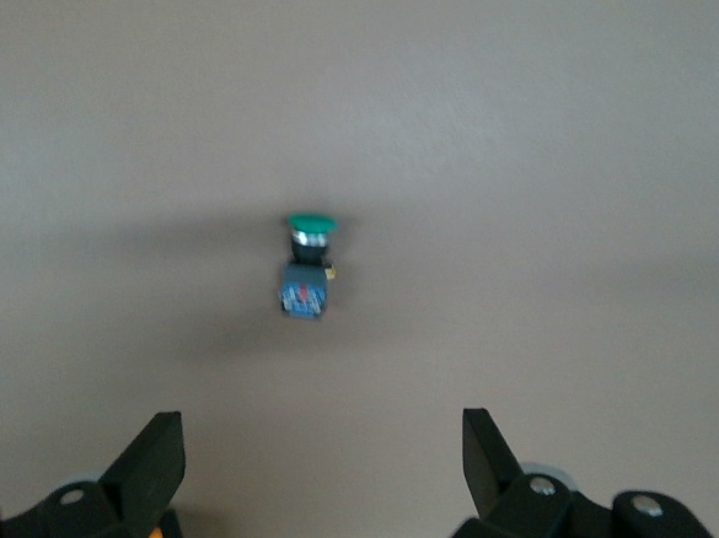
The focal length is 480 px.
lateral and vertical TCP move to the button at (305, 270)	left 26 mm and up 15 mm
the button at (305, 270) distance from viewpoint	374 mm
